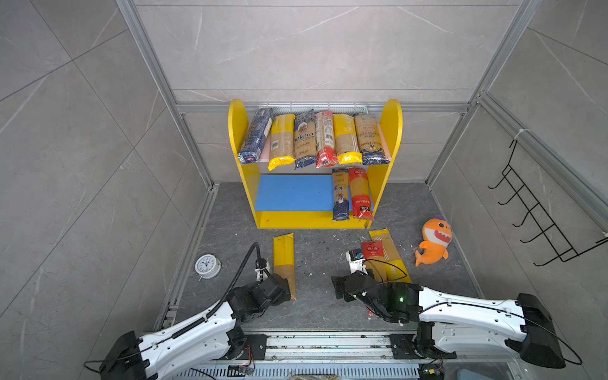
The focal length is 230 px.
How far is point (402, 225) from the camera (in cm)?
106.3
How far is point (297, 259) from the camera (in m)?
0.949
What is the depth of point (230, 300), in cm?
56.4
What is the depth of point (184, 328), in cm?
48.0
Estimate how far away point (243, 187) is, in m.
0.839
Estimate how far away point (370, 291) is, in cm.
53.8
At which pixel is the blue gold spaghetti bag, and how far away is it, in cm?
(341, 212), 88.1 cm
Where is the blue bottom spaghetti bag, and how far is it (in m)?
(372, 148), 0.711 m
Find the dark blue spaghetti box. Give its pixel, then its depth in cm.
(257, 129), 75.4 cm
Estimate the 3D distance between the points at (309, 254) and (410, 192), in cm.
62.9
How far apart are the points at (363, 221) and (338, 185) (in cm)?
22.2
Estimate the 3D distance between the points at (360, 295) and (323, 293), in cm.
34.4
